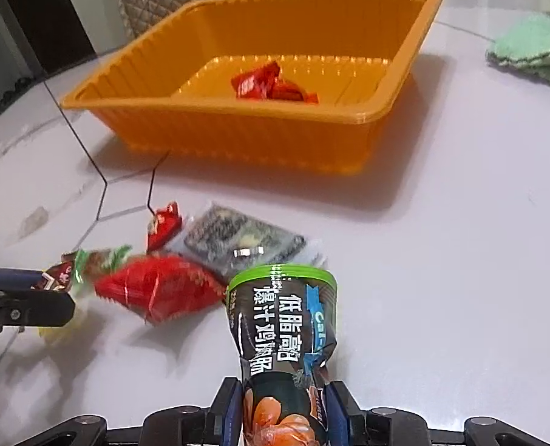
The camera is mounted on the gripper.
The distance from the orange ribbed plastic tray at pixel (224, 130) to the spot at pixel (85, 47) is 3056 millimeters.
In this image, the depth of the orange ribbed plastic tray at pixel (224, 130) is roughly 309 millimeters.
Relative to the camera, the glossy pale round table at pixel (498, 257) sits at a depth of 230 millimeters.
Between the crumpled bright-red wrapper at pixel (158, 288) and the glossy pale round table at pixel (498, 257), the distance is 182 millimeters.
Measured from the camera, the crumpled bright-red wrapper at pixel (158, 288) is 216 millimeters away.
From where the picture was taken, the small red sweet at pixel (164, 227) is about 272 millimeters away.
Measured from the camera, the spot at pixel (241, 42) is 457 millimeters away.
The small red sweet at pixel (164, 227) and the spot at pixel (241, 42) are 271 millimeters apart.
